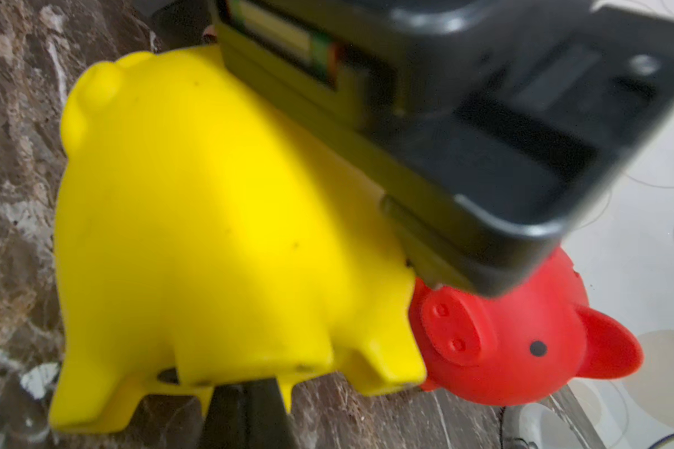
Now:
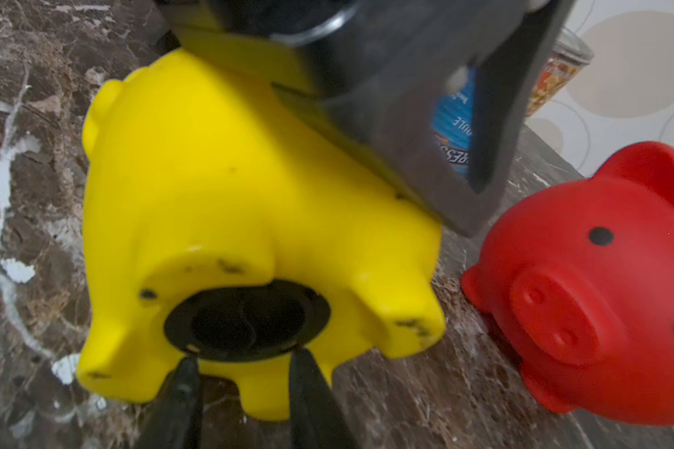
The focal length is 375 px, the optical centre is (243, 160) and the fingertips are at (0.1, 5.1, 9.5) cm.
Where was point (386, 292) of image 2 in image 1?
[393, 358]
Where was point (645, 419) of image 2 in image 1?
[485, 401]
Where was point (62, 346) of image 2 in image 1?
[31, 355]
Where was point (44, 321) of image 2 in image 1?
[9, 327]
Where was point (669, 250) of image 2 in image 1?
[537, 290]
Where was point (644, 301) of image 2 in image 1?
[515, 326]
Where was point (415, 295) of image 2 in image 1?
[414, 359]
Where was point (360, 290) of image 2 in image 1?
[369, 354]
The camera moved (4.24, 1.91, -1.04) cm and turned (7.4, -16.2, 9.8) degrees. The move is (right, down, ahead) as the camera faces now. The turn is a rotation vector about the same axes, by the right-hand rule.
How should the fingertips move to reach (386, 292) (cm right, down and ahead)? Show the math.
Same point in image 1: (393, 358)
Lens distortion: small
With the camera's turn undone = (393, 358) rotated by (-7.4, 16.2, -9.8) degrees = (608, 426)
Disparity in x = 608 − 386 = 222 px
Pixels from centre = 608 − 243 = 365 px
Depth = (focal length × move right − pixels from centre × move ahead) ÷ disparity = (375 × 4.24 − 365 × (-1.04)) ÷ 222 = (1590 − (-379.6)) ÷ 222 = 1969.6 ÷ 222 = 8.9 cm
Right of the camera ≈ 3.4 cm
Down from the camera ≈ 2.9 cm
Offset = (right, down, depth) − fingertips = (3.4, 2.9, 8.9) − (0.1, 5.1, 9.5) = (3.3, -2.2, -0.6) cm
Would closing now pinch that exact spot? no
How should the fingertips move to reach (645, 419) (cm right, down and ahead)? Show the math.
Same point in image 1: (485, 401)
Lens distortion: small
With the camera's turn undone = (485, 401) rotated by (-7.4, 16.2, -9.8) degrees = (788, 495)
Disparity in x = 788 − 645 = 143 px
Pixels from centre = 788 − 243 = 545 px
Depth = (focal length × move right − pixels from centre × move ahead) ÷ disparity = (375 × 4.24 − 545 × (-1.04)) ÷ 143 = (1590 − (-566.8)) ÷ 143 = 2156.8 ÷ 143 = 15.1 cm
Right of the camera ≈ 16.3 cm
Down from the camera ≈ 9.8 cm
Offset = (right, down, depth) − fingertips = (16.3, 9.8, 15.1) − (0.1, 5.1, 9.5) = (16.2, 4.7, 5.6) cm
Would closing now pinch that exact spot? no
